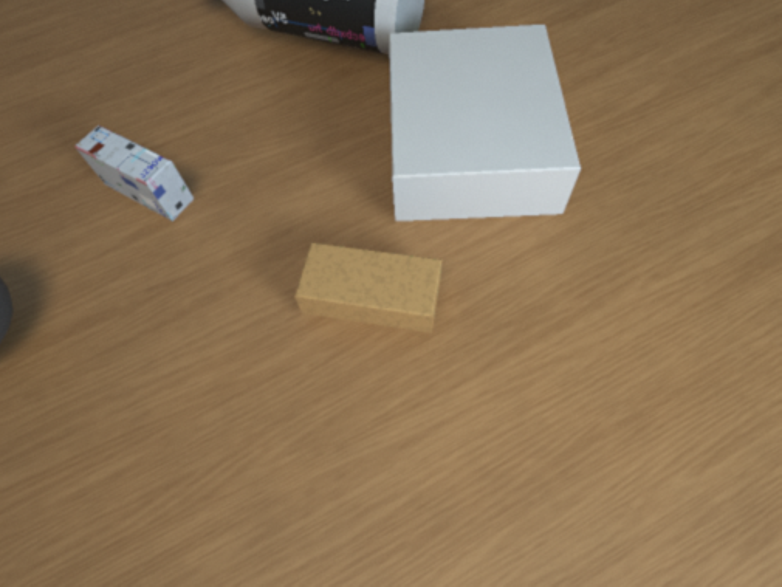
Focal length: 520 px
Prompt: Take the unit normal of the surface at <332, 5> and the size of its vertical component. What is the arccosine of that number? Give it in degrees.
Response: 68

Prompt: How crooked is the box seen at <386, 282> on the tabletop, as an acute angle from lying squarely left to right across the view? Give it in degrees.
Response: 11

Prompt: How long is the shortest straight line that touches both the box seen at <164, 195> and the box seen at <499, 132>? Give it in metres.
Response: 0.13

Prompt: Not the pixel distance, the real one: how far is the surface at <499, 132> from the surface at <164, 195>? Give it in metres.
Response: 0.20

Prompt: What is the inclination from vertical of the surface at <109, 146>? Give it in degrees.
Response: 90

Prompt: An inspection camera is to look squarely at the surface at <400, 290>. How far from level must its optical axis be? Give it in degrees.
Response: 90

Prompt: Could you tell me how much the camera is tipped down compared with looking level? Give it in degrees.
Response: 62

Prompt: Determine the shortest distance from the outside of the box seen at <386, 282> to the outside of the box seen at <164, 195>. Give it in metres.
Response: 0.10

